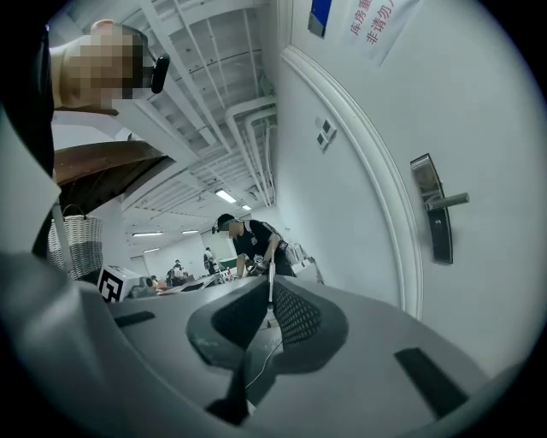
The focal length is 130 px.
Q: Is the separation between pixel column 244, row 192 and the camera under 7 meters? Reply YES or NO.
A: YES
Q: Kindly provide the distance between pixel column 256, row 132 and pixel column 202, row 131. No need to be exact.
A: about 0.8 meters
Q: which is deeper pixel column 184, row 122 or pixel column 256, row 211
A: pixel column 256, row 211
